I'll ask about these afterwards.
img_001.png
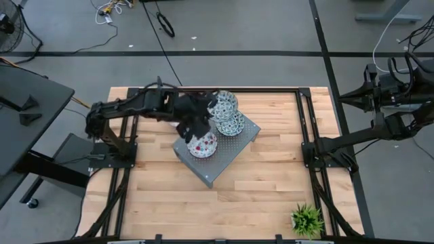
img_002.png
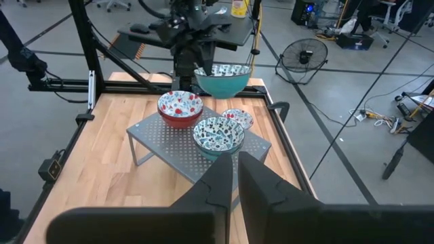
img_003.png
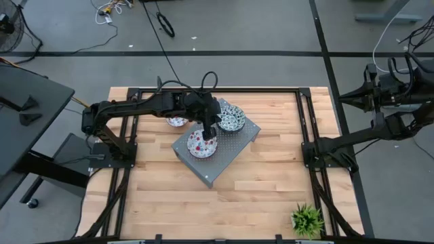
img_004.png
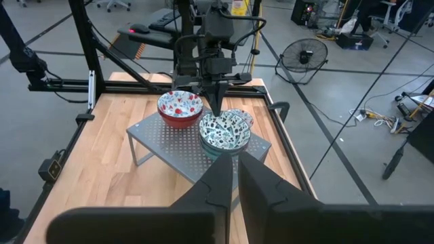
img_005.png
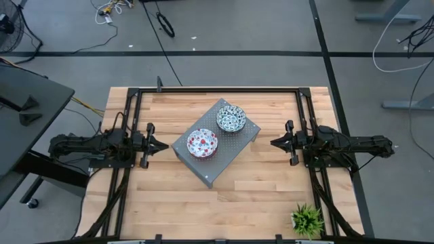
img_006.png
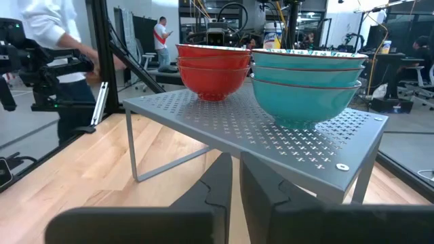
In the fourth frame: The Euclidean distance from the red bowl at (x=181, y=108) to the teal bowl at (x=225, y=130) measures 0.15m.
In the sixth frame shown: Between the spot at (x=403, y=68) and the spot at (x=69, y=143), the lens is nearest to the spot at (x=69, y=143).
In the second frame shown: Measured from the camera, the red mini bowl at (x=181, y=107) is 0.58m away.
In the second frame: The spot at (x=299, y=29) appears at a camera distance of 4.57m.
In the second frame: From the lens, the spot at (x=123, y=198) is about 0.59m away.
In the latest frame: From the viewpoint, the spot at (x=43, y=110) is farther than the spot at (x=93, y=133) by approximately 0.17m.
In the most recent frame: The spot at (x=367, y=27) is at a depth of 4.46m.
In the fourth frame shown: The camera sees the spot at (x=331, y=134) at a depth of 2.17m.
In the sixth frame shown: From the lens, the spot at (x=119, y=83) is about 0.83m away.
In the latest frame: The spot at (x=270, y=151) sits 0.20m from the camera.
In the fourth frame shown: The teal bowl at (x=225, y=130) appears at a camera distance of 0.50m.
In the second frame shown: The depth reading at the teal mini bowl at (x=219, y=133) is 0.49m.
